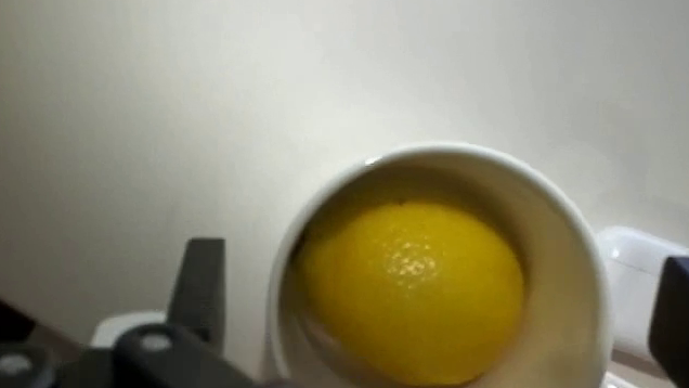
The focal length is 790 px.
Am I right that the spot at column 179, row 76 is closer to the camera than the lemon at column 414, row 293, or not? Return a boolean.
False
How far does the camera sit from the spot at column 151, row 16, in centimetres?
29.8 centimetres.
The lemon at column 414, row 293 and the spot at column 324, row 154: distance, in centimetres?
8.8 centimetres.
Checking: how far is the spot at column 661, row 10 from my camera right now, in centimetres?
30.8 centimetres.
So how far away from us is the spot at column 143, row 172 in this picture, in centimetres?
29.6 centimetres.
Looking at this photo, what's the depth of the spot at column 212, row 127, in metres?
0.298 metres.
